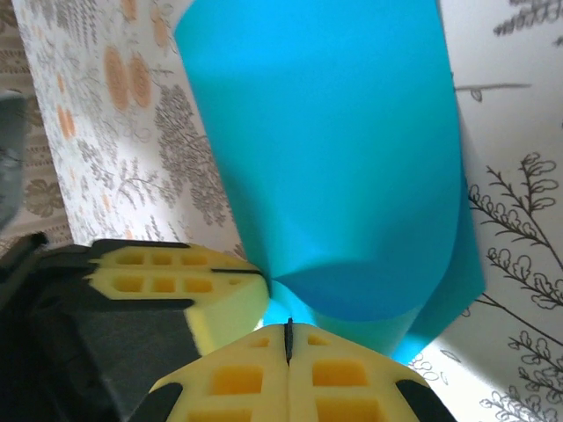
- Do you think pixel (114,194) or pixel (126,334) is closer to the camera?
- From the camera's viewpoint, the closer of pixel (114,194) and pixel (126,334) is pixel (126,334).
- Do you think pixel (391,295) or pixel (69,34) is closer to the camera?
- From the camera's viewpoint, the closer of pixel (391,295) and pixel (69,34) is pixel (391,295).
- Do you think pixel (127,375) or pixel (420,133) is closer to the camera?
- From the camera's viewpoint, the closer of pixel (127,375) and pixel (420,133) is pixel (420,133).
- Camera distance of the paper plane at (334,158)?
- Looking through the camera, the paper plane at (334,158) is about 10.0 centimeters away.
